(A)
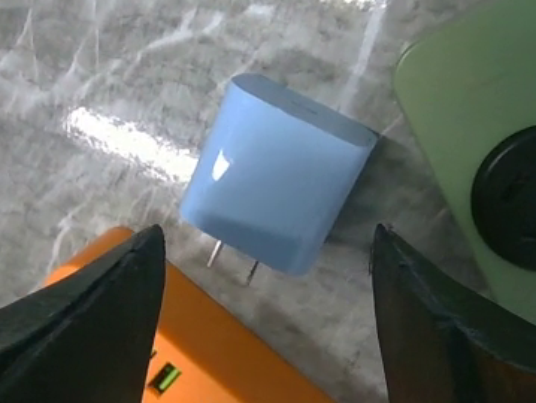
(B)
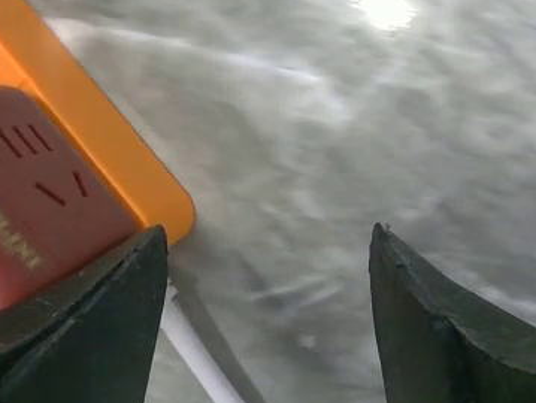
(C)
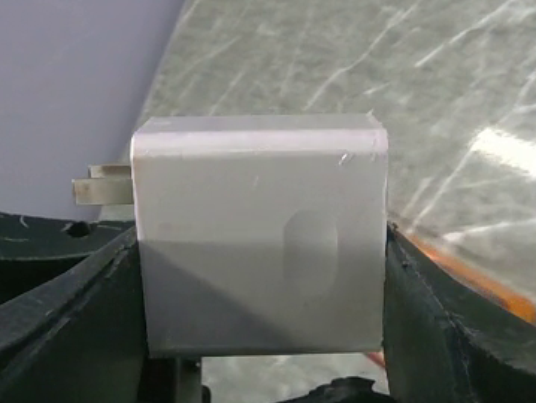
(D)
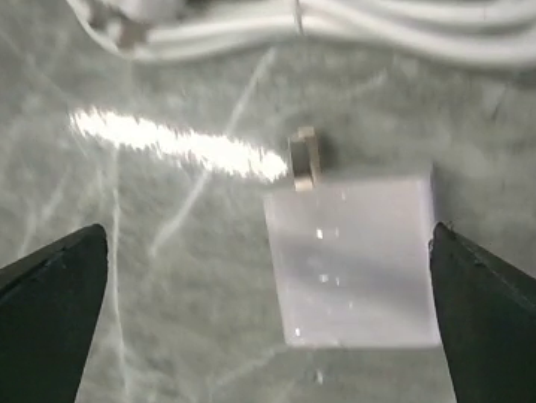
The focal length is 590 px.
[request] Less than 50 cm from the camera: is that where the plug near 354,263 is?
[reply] Yep
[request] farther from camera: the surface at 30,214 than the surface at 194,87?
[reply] Yep
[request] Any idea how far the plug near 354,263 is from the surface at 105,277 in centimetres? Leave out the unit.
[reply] 8.5
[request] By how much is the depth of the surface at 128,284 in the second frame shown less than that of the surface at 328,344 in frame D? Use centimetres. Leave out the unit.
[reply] 9.2
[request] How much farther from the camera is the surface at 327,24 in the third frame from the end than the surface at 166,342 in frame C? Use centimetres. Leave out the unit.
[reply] 2.7
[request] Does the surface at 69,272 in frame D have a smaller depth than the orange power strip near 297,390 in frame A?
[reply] Yep
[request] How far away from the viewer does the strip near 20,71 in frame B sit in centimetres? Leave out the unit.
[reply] 15.7
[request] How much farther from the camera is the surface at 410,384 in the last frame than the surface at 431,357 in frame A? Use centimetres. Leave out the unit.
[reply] 14.0
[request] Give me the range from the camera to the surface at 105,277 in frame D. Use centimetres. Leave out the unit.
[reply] 15.4
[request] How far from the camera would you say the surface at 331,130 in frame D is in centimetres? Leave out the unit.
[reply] 20.9
